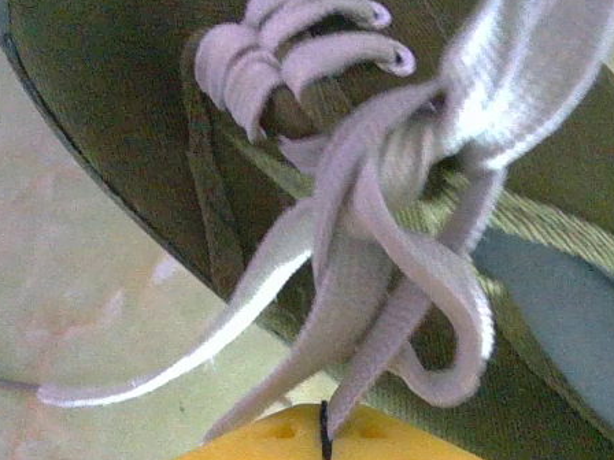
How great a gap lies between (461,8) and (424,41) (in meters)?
0.014

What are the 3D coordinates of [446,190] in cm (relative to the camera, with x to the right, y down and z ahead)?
(2.0, -0.6, 7.8)

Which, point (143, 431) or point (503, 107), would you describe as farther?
point (143, 431)

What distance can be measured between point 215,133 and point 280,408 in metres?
0.072

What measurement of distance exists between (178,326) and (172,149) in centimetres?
5.4

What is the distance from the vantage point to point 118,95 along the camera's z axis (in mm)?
123

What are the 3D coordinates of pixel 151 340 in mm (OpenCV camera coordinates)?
(-44, 31, 152)

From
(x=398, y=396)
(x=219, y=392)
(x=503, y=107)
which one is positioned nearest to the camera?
(x=503, y=107)

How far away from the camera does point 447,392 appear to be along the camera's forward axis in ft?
0.248

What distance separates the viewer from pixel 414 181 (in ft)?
0.237

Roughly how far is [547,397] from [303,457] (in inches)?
2.58

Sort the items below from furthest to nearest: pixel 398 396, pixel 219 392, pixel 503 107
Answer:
1. pixel 219 392
2. pixel 398 396
3. pixel 503 107

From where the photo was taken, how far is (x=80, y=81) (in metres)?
0.123

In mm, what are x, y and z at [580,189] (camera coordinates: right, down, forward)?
(46, -7, 89)

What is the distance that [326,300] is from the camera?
0.254 ft

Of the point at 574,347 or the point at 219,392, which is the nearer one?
the point at 574,347

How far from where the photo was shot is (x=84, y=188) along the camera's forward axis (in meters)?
0.156

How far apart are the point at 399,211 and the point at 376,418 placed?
1.30 inches

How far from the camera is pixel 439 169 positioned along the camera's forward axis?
0.077 meters

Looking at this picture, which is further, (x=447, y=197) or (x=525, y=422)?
(x=525, y=422)

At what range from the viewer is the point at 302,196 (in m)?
0.112

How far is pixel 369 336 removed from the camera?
81 millimetres

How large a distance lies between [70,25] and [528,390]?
0.129m
